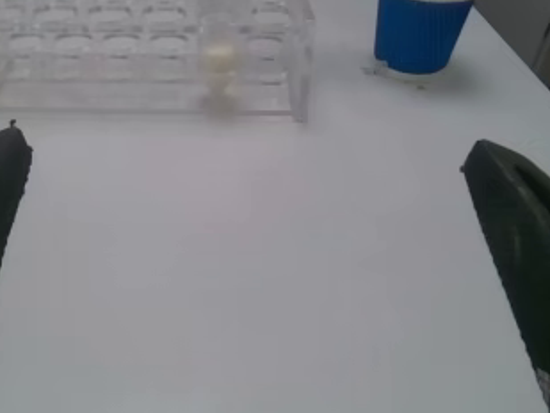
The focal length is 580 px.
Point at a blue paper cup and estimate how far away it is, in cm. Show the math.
Location: (413, 41)
Opposite edges: (379, 5), (468, 12)
Span in the image = √((468 − 379)² + (12 − 5)²) = 89 px
Actual span ≈ 6.3 cm
Depth = focal length × actual span ÷ span in the image = 580 × 6.3 ÷ 89 = 41.1 cm
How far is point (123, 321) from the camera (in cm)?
28.1
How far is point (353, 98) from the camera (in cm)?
43.6
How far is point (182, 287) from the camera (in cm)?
29.7
